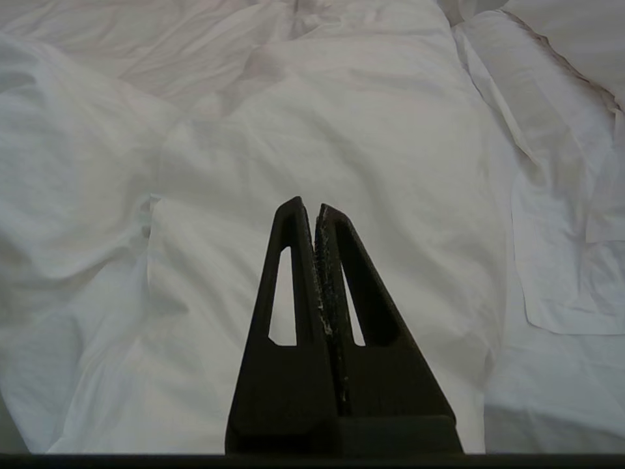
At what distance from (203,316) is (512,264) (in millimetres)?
326

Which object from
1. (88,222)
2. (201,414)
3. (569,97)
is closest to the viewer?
(201,414)

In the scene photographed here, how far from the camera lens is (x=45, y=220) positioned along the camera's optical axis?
362 mm

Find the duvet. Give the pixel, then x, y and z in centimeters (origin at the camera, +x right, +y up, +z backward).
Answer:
(321, 131), at (0.8, 10.1, -41.7)

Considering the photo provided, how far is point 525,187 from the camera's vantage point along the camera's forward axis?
21.68 inches

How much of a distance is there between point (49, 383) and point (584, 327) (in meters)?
0.488

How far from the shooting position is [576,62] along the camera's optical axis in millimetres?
621

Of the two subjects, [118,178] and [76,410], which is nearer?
[76,410]

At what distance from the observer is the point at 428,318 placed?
328 mm

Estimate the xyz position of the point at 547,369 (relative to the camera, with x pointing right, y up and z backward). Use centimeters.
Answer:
(21.5, -12.4, -39.8)

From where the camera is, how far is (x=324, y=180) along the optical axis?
1.244 feet

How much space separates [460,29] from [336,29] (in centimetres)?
33.9

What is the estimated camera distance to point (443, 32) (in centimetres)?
76.7

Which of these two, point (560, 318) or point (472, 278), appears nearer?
point (472, 278)

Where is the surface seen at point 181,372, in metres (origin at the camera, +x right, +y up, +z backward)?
(-0.104, -0.109, -0.325)

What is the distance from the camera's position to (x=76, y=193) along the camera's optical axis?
1.242ft

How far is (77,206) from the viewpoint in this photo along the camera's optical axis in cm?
37.8

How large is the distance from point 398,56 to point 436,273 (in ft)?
1.225
